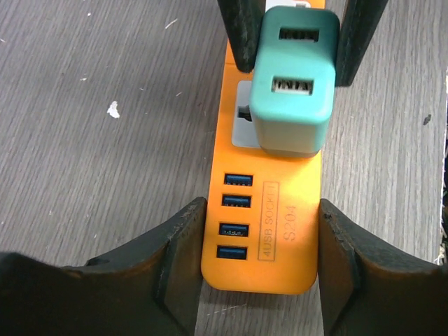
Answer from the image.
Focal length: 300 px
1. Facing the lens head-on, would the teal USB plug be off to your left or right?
Left
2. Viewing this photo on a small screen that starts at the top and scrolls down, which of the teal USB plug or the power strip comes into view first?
The teal USB plug
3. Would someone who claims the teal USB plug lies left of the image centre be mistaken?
Yes
